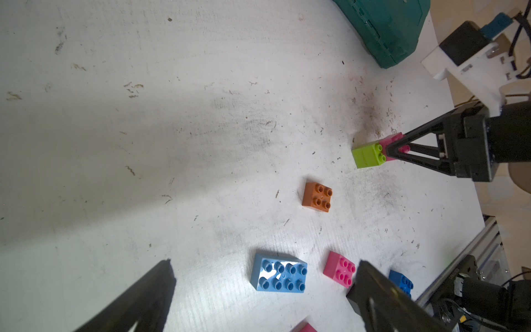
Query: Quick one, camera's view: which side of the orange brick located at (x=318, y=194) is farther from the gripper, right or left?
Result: Right.
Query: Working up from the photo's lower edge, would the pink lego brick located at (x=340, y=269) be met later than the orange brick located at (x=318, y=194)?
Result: No.
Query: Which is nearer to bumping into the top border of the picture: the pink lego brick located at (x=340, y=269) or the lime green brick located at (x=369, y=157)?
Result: The lime green brick.
